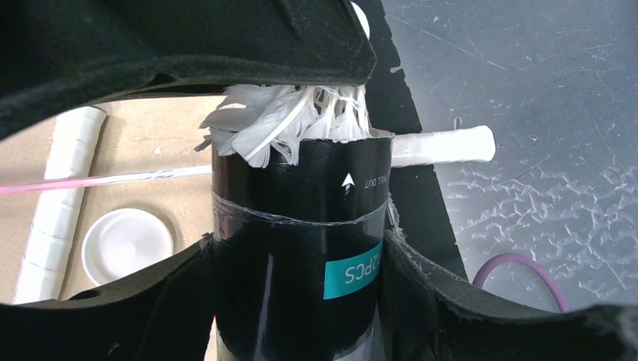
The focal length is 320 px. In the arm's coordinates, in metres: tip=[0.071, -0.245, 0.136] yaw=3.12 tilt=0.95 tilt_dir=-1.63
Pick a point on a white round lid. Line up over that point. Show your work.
White round lid: pixel (127, 244)
Going straight down, the gripper lands at: (306, 238)
Error right in the image ~ -0.141 m
Error up in the image ~ -0.011 m
Image right, in the arm's axes = (cos(yaw), sin(yaw)) = (cos(3.12), sin(3.12)) = (-1.000, 0.022)
Image up, in the arm's axes = (-sin(yaw), cos(yaw)) = (-0.022, -1.000)
Move = error right * image right + error up * image up = -0.141 * (-1.000, 0.022) + (-0.011) * (-0.022, -1.000) = (0.141, 0.008) m
Target = tip + move = (0.071, -0.245) + (0.141, 0.008) = (0.212, -0.237) m
Length of the move = sqrt(0.141**2 + 0.008**2) = 0.141 m
Already lined up (within 0.02 m)? 0.141 >= 0.02, so no
